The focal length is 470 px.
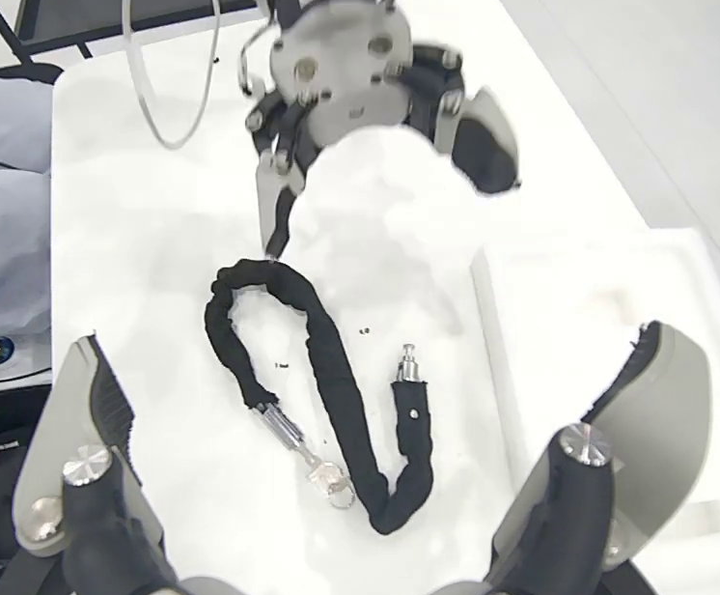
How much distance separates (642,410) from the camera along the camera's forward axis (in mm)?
77

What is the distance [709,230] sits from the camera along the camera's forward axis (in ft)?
3.977

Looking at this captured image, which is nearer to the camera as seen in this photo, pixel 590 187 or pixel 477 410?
pixel 477 410

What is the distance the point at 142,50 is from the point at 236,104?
176 mm

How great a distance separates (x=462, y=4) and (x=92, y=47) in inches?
49.66

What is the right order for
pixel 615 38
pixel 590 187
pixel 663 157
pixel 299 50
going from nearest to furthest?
pixel 299 50 → pixel 590 187 → pixel 663 157 → pixel 615 38

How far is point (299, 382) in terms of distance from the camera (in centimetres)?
40.5

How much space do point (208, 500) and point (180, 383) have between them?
10.4 centimetres

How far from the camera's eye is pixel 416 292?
44.3 cm

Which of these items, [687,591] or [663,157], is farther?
[663,157]

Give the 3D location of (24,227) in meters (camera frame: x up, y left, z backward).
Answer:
(0.091, 0.445, -0.590)

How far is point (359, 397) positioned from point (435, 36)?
0.485 m

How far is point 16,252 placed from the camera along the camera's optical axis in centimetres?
59.1

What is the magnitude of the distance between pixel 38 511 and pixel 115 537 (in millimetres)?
19

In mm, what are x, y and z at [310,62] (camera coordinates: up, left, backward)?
(119, 27, -236)

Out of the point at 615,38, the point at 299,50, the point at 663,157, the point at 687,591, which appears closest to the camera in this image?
the point at 299,50

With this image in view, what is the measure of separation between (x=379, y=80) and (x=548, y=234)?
0.295 m

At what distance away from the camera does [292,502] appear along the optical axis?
0.362 m

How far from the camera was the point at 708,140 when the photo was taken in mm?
1356

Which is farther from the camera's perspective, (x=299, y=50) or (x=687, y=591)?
(x=687, y=591)

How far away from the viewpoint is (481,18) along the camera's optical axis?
2.028ft

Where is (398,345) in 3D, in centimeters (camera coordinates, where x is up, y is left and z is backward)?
(-4.5, -3.0, -42.0)

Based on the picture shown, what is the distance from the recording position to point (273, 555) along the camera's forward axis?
345 millimetres
